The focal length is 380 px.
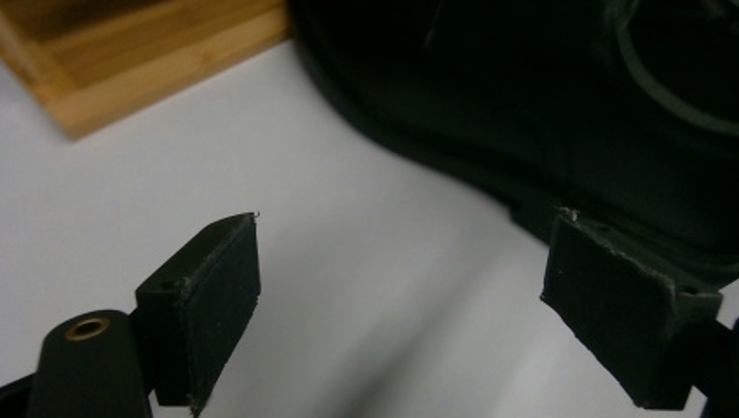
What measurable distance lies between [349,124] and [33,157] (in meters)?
0.155

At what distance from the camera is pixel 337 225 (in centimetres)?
18.2

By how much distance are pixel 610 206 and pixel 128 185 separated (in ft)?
0.725

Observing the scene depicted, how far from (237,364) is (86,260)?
80 millimetres

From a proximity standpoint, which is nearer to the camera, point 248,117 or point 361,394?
point 361,394

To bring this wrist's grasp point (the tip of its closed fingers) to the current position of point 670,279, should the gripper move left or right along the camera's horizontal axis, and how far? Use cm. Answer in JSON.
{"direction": "right", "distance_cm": 4.2}

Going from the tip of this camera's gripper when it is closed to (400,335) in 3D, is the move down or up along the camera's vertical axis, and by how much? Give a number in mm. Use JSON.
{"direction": "down", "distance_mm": 45}

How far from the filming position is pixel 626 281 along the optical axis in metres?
0.071

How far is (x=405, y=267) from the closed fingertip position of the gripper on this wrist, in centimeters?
6.5

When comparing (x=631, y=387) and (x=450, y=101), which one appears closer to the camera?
(x=631, y=387)

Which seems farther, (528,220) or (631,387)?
(528,220)

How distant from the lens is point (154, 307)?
0.201ft

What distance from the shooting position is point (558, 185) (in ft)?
0.570

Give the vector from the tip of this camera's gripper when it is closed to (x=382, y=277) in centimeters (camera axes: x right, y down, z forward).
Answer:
(-0.4, 2.3, 5.7)

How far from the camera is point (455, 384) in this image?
0.496 ft

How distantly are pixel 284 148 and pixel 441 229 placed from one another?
92 millimetres

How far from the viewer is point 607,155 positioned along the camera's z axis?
15.8cm

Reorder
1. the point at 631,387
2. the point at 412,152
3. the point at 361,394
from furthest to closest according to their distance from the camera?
1. the point at 412,152
2. the point at 361,394
3. the point at 631,387

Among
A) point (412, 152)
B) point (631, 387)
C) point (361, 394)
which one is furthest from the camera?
point (412, 152)

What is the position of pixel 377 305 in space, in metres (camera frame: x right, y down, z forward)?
(0.003, 0.042, 0.164)

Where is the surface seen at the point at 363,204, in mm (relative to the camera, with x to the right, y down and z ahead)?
(-3, -2, 189)

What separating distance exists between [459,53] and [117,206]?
0.176m

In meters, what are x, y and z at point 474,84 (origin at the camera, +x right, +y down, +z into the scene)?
(0.051, -0.060, 0.182)

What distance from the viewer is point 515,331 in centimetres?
16.5

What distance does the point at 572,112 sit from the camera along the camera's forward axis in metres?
0.160

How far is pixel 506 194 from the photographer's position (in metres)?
0.191

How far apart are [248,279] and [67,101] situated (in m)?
0.179
